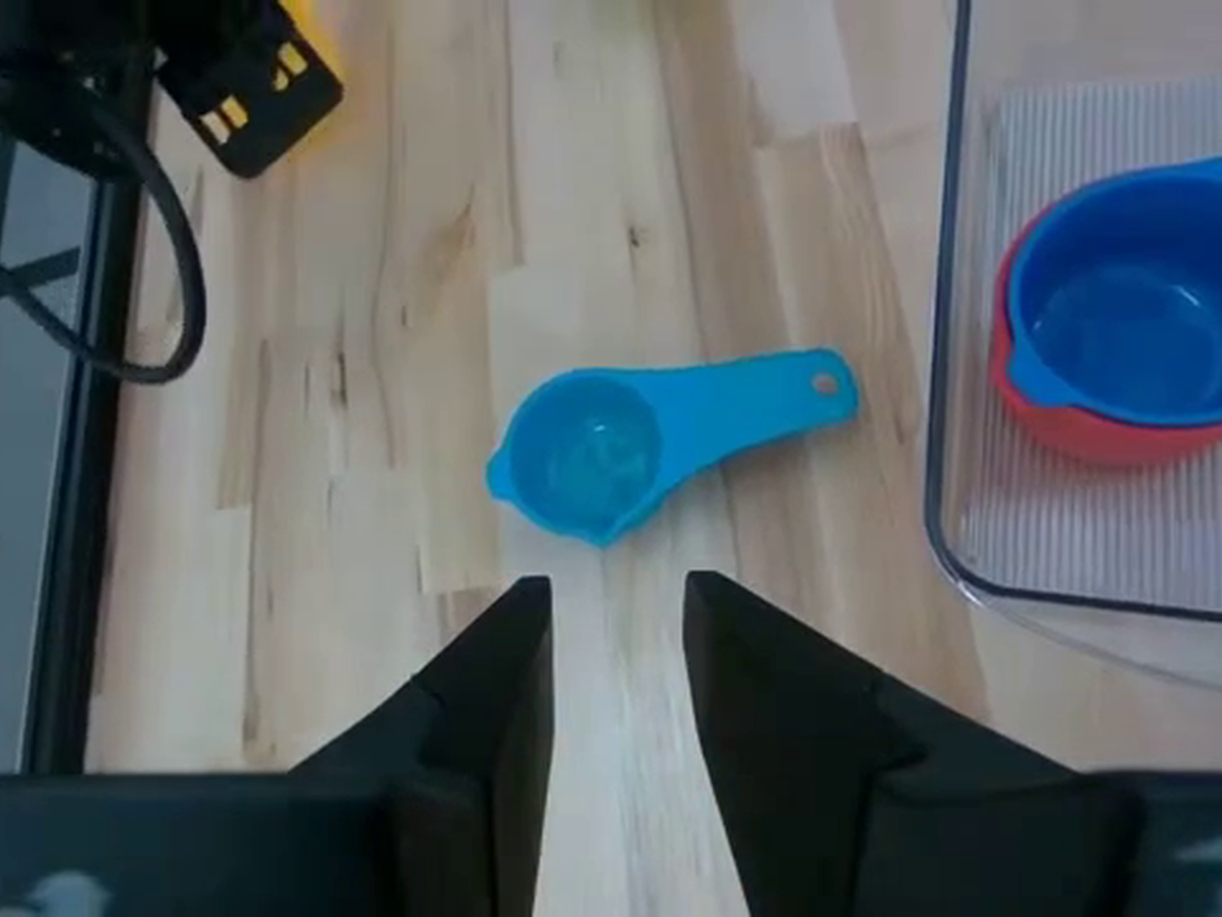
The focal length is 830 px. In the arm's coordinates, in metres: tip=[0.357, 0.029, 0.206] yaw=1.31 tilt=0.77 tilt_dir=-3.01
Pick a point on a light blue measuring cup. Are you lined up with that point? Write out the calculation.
Light blue measuring cup: at (640, 452)
Where the gripper would land, going straight down: (777, 710)
Error right in the image ≈ -0.039 m
Error up in the image ≈ 0.096 m
Image right, in the arm's axes = (cos(yaw), sin(yaw)) = (cos(1.31), sin(1.31)) = (0.258, 0.966)
Image up, in the arm's axes = (-sin(yaw), cos(yaw)) = (-0.966, 0.258)
Move = error right × image right + error up × image up = -0.039 × (0.258, 0.966) + 0.096 × (-0.966, 0.258) = (-0.103, -0.013) m
New position = tip + move = (0.357, 0.029) + (-0.103, -0.013) = (0.254, 0.016) m
Length of the move = √((-0.103)² + (-0.013)²) = 0.104 m
Lined up (within 0.02 m)? 0.104 ≥ 0.02, so no
